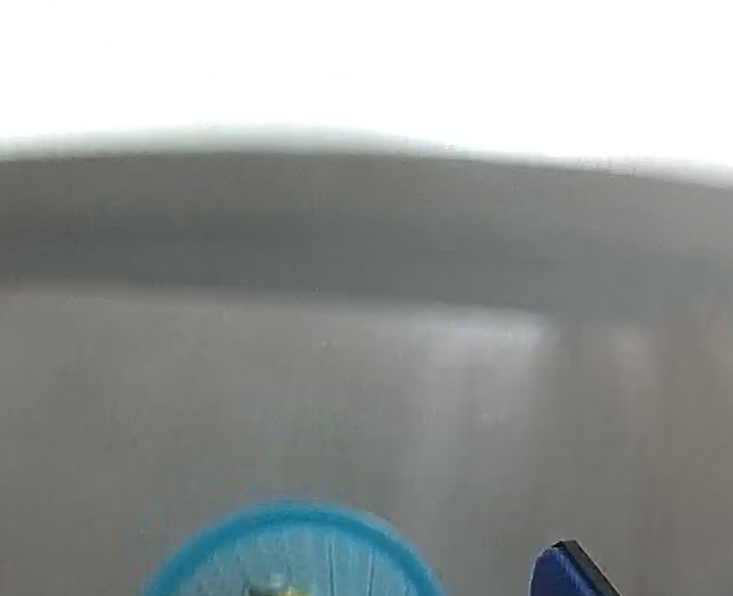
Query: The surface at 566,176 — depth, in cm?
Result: 13.2 centimetres.
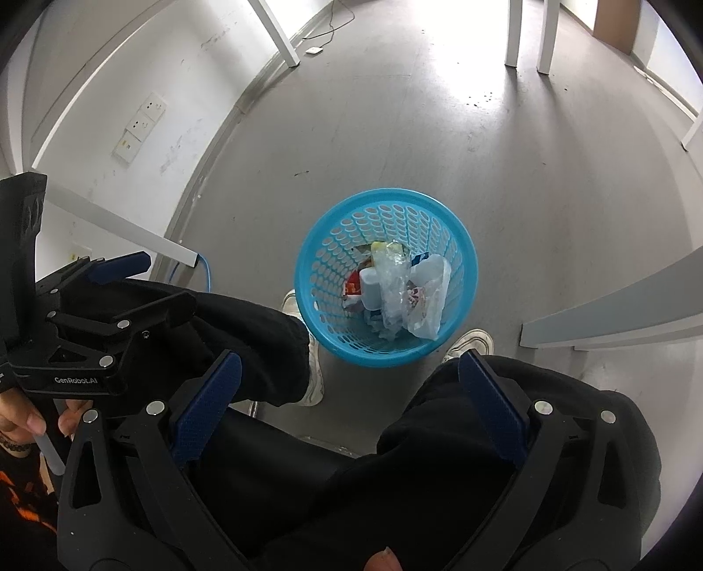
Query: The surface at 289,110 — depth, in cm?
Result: 87.5 centimetres.
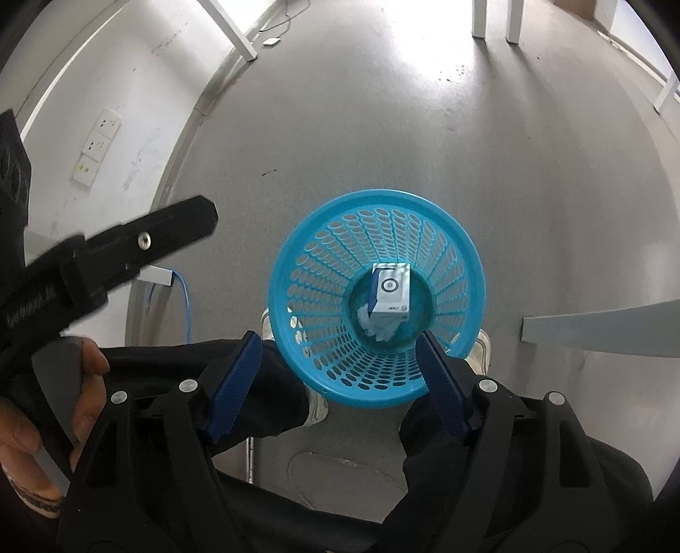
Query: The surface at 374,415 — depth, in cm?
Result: 47.5 centimetres.
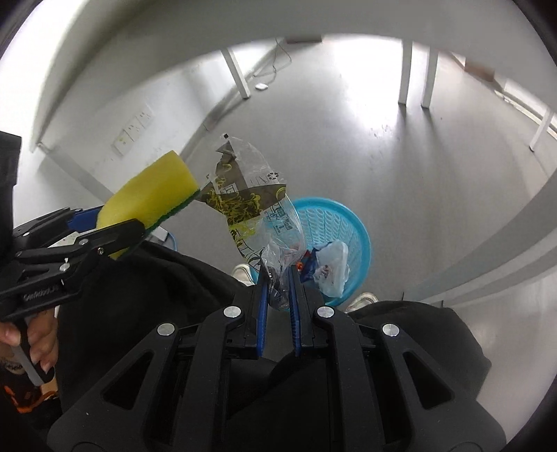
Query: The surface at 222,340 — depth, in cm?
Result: 6.3 centimetres.
